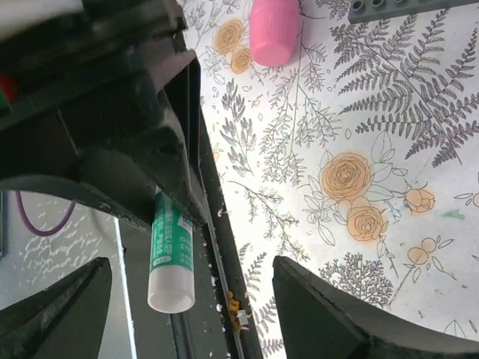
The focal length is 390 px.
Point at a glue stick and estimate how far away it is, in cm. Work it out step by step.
Location: (171, 262)
Edge pixels: (151, 251), (191, 253)
Size in the image = sqrt((191 - 151)**2 + (253 - 251)**2) = 40 px
Physical size ~ 1.8 cm
Distance from the camera = focal length * physical size / size in the image = 390 * 1.8 / 40 = 17.6 cm
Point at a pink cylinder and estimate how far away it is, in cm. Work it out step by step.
Location: (274, 17)
Edge pixels: (250, 33), (299, 33)
Size in the image = 299 - 250 = 49 px
Physical size ~ 4.3 cm
Distance from the camera = focal length * physical size / size in the image = 390 * 4.3 / 49 = 34.2 cm
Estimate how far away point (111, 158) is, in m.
0.16
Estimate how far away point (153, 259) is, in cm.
17.0
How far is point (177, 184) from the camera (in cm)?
15.1
